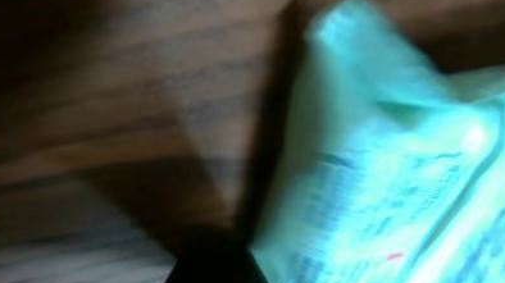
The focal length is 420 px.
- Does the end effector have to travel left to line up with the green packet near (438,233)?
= no
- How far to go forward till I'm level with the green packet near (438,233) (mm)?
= 8
